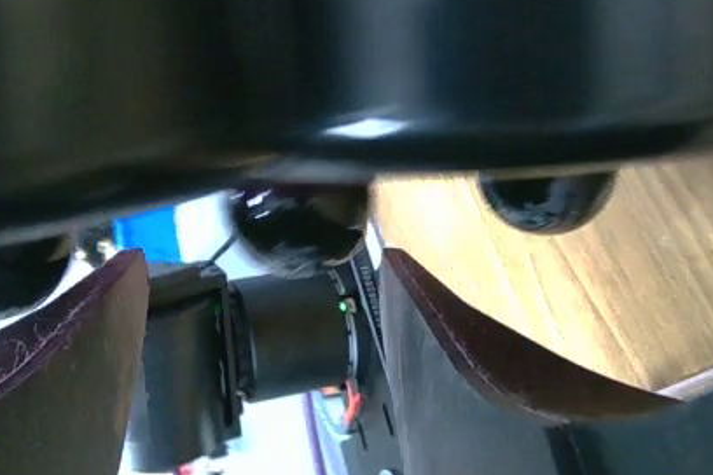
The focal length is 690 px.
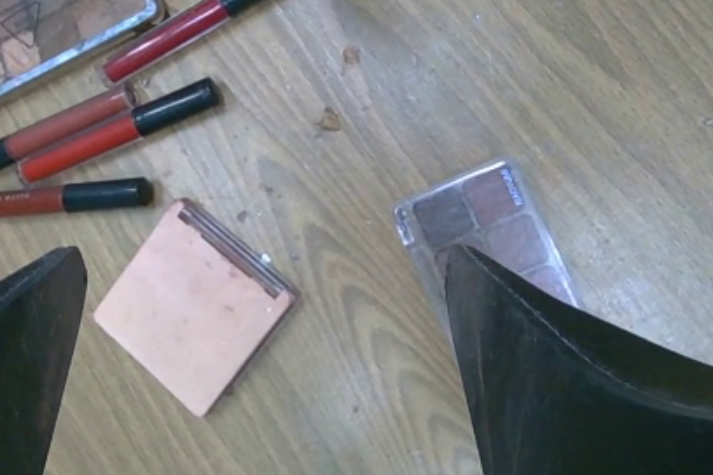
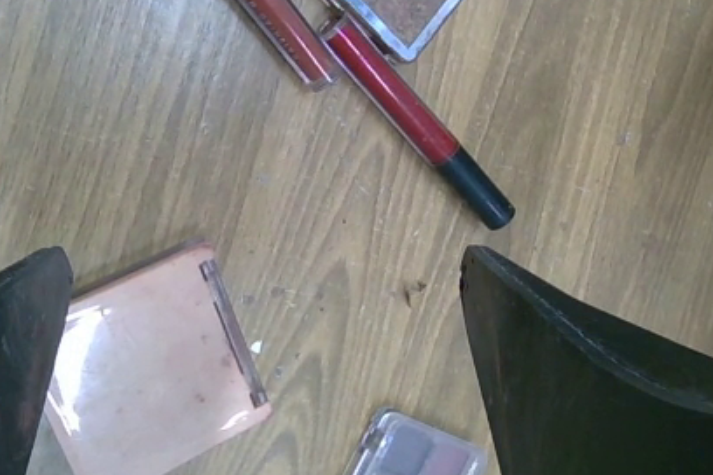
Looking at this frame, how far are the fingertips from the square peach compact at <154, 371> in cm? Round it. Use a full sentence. The square peach compact at <154, 371> sits 9 centimetres from the gripper's fingertips.
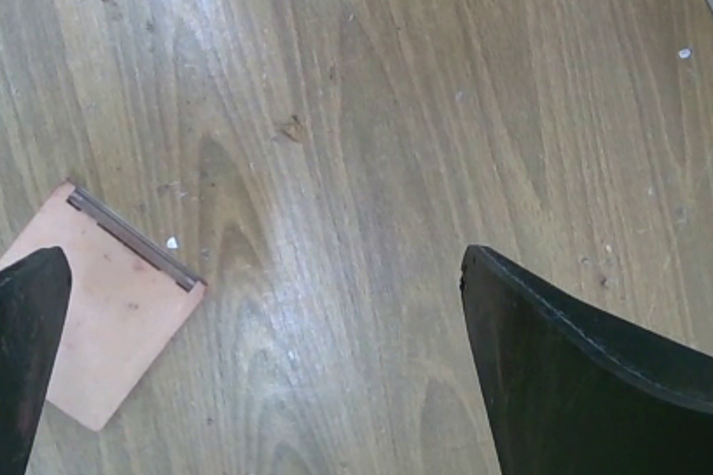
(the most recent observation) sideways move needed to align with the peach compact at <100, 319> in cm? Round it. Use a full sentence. The lateral move that lines the hand up with the peach compact at <100, 319> is 6 centimetres left.
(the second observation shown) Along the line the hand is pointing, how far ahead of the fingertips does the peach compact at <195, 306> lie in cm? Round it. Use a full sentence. The axial distance from the jaws to the peach compact at <195, 306> is 6 centimetres.
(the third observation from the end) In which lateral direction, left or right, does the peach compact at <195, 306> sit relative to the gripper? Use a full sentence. To reach the peach compact at <195, 306>, the hand has to go left.
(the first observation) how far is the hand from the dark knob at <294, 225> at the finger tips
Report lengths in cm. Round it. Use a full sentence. From the end effector fingertips to the dark knob at <294, 225> it is 2 centimetres.
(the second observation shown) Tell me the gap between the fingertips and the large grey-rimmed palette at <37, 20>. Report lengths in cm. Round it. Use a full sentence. The straight-line distance between the gripper tips and the large grey-rimmed palette at <37, 20> is 22 centimetres.
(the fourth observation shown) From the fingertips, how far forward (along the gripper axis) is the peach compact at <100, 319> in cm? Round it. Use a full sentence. Ignoring sideways offset, the peach compact at <100, 319> is ahead of the fingertips along the tool axis by 4 centimetres.
